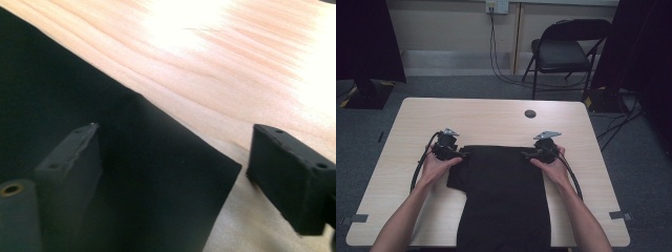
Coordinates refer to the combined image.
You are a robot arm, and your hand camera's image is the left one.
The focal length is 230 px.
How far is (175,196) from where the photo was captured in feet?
0.30

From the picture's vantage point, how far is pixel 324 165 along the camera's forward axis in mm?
66

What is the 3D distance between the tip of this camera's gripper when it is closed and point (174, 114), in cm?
2.0

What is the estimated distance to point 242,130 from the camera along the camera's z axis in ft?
0.40

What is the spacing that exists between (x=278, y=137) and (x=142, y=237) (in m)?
0.06

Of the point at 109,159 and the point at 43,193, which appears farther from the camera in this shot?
the point at 109,159

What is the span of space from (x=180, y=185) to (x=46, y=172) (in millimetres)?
51

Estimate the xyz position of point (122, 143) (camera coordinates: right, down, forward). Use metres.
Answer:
(-0.021, 0.008, 0.104)

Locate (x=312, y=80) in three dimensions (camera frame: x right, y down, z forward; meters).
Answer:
(0.085, -0.027, 0.138)

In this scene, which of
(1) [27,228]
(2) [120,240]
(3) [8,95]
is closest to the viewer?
(1) [27,228]

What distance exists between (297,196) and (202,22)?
0.13m

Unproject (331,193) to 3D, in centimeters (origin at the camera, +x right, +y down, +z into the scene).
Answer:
(4.6, 1.9, 6.6)

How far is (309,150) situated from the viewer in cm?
7.3

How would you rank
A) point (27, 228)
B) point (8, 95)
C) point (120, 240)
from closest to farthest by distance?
point (27, 228), point (120, 240), point (8, 95)

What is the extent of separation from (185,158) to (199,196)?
0.02 metres

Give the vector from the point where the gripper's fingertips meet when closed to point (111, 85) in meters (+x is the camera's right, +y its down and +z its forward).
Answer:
(-0.039, -0.032, 0.033)

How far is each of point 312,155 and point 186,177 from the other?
4.4 cm

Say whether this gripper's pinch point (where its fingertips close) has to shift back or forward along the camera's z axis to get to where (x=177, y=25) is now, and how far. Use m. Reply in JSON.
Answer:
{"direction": "forward", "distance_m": 0.049}

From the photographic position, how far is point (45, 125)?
0.11 m

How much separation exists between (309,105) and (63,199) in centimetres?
13.0

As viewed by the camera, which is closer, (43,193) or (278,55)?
(43,193)

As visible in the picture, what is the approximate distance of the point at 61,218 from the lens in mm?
60

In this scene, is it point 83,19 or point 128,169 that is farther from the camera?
point 83,19

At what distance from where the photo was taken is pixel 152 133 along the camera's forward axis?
10.4cm

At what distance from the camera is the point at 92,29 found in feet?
0.54

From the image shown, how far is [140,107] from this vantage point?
0.390 feet

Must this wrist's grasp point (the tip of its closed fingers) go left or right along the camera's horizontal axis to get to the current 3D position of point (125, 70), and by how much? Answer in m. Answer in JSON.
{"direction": "left", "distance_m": 0.030}
